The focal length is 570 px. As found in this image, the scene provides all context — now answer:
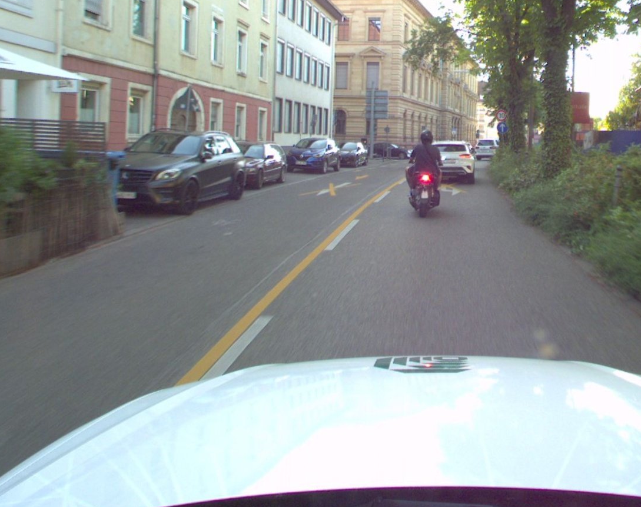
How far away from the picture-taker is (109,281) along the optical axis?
22.4 ft

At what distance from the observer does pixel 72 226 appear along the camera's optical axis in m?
8.55

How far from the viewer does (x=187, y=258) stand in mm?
7927

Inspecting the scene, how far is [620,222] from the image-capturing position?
249 inches

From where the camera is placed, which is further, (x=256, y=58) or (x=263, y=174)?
(x=256, y=58)

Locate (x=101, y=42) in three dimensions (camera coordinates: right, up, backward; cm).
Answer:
(-629, 611, -1694)

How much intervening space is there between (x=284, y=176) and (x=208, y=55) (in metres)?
7.02

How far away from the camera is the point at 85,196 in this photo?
343 inches

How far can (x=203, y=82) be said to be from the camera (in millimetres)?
23188

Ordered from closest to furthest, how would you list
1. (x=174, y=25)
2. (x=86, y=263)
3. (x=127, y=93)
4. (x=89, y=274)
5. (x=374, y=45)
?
(x=89, y=274) < (x=86, y=263) < (x=127, y=93) < (x=174, y=25) < (x=374, y=45)

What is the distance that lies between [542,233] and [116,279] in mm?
6000

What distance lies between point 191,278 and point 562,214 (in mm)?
5170

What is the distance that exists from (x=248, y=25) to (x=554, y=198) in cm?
2206

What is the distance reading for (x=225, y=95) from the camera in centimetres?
2558

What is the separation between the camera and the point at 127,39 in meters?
18.1

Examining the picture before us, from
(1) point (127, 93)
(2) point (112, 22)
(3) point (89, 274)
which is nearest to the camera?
(3) point (89, 274)

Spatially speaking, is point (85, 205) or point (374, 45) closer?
point (85, 205)

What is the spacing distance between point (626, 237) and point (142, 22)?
18375 mm

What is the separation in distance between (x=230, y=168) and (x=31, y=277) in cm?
736

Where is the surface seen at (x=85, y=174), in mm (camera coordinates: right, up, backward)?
(-3300, 1196, -8771)

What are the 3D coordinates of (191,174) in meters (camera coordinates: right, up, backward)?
(-2.58, 1.66, -12.16)

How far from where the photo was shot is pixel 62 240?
8.49 meters

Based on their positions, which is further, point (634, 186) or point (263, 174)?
point (263, 174)
